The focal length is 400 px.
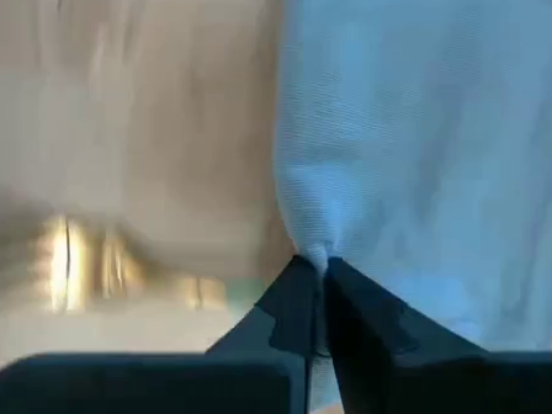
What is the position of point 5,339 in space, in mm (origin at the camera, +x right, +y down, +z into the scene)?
(-93, 46, 138)

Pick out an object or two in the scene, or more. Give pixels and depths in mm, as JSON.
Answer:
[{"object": "napkin", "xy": [456, 143], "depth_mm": 136}]

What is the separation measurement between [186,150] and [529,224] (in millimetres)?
130

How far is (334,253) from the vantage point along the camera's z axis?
124 millimetres

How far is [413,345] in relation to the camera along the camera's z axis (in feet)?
0.196

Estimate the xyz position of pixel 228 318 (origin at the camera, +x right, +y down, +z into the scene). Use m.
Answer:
(-0.018, 0.043, 0.153)

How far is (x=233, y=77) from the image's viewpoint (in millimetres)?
121

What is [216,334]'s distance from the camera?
155 mm

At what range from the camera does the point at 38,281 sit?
0.133m

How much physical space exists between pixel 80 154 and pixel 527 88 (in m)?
0.149

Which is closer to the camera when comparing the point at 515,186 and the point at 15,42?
the point at 15,42

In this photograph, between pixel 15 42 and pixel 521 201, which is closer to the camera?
pixel 15 42

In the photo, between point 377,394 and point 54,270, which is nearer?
point 377,394

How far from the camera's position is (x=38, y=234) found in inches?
5.01

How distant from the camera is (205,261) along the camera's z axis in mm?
143

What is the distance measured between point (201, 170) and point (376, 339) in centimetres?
8.5

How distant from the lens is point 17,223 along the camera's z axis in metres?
0.125

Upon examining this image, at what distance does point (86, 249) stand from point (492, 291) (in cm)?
14.8
